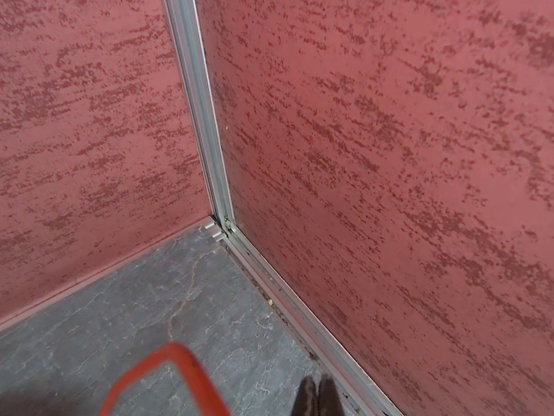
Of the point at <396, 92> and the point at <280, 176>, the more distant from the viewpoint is the point at <280, 176>.
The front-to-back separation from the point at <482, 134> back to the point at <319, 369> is 0.250 m.
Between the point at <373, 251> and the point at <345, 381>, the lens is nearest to the point at <373, 251>.
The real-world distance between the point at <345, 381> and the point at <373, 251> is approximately 0.224 m.
